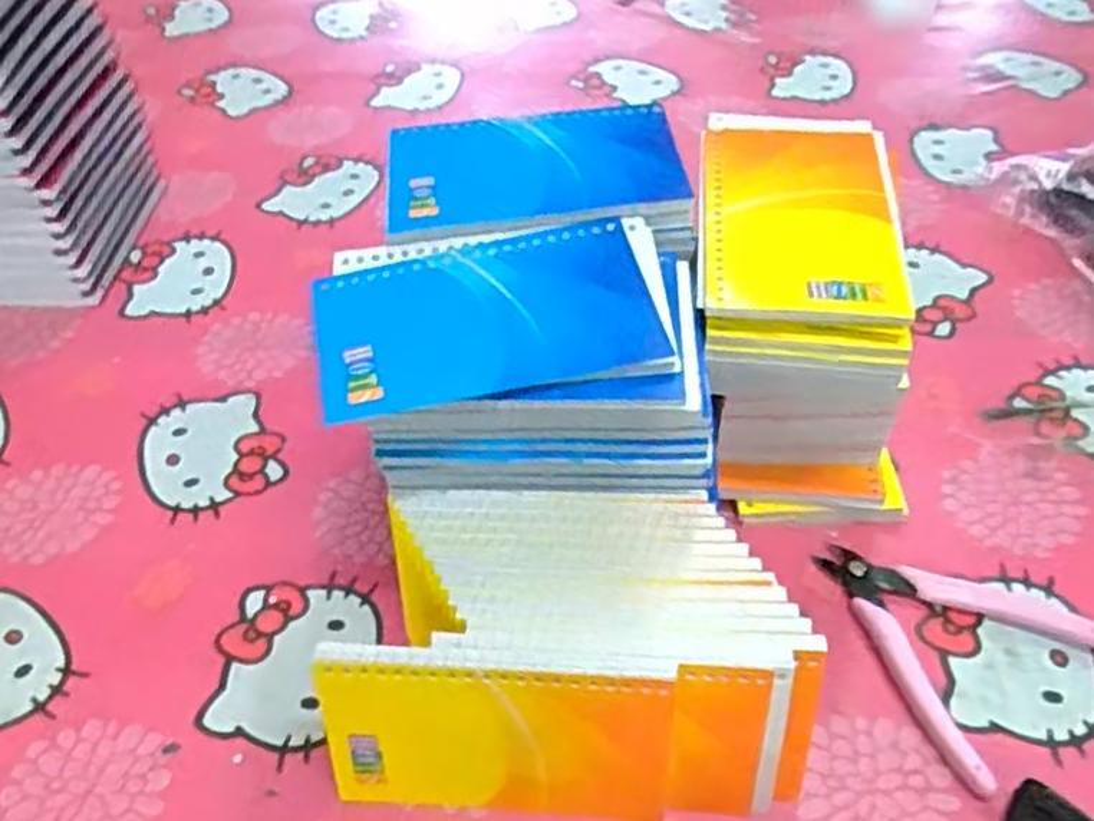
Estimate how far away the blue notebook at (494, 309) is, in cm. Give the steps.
Endpoints: (314, 344), (664, 288)
True size ≈ 14.1 cm
Size in the image = √((664 - 314)² + (344 - 288)²) = 354 px
Focal length ≈ 950 px
Distance from the camera = focal length × true size / size in the image = 950 × 14.1 / 354 = 37.8 cm
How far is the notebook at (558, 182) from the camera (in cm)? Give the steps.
Endpoints: (388, 172), (690, 184)
True size ≈ 13.7 cm
Size in the image = √((690 - 388)² + (184 - 172)²) = 302 px
Distance from the camera = focal length × true size / size in the image = 950 × 13.7 / 302 = 43.1 cm
